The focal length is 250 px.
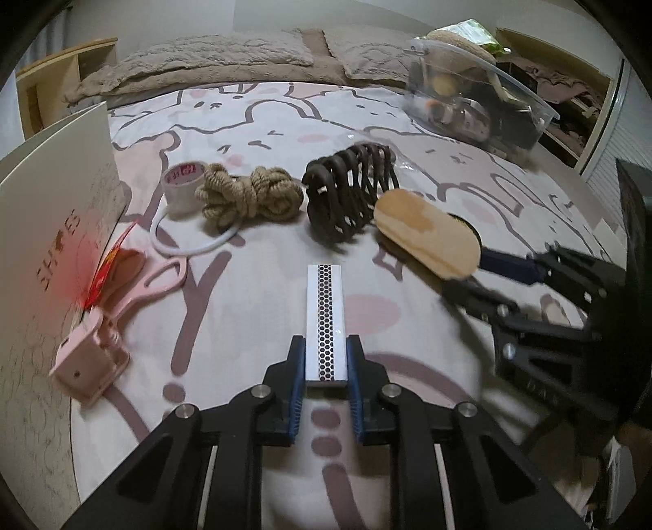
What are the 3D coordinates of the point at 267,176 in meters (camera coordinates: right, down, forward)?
(-0.040, -0.074, 0.166)

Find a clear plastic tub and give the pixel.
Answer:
(477, 93)

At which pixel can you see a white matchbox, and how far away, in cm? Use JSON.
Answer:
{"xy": [324, 317], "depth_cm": 12.6}

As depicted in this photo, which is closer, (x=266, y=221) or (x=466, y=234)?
(x=466, y=234)

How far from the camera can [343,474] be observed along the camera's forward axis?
3.53 inches

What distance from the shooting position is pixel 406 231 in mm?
165

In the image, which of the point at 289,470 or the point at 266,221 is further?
the point at 266,221

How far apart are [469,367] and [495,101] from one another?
55.8 centimetres

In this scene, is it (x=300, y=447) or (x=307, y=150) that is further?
(x=307, y=150)

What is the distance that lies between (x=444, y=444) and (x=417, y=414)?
18 mm

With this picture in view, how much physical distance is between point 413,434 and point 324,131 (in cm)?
36.5

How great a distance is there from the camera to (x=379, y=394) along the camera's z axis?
75mm

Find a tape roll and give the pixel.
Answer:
(183, 183)

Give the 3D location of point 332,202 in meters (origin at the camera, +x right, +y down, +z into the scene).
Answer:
(0.006, -0.050, 0.156)

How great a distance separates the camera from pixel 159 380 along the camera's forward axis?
0.349 ft

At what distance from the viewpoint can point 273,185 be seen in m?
0.171

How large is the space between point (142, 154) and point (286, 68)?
542 millimetres

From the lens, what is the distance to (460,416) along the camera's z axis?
0.061 meters

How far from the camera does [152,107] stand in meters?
0.367

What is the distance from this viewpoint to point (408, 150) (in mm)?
321

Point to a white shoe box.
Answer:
(45, 252)
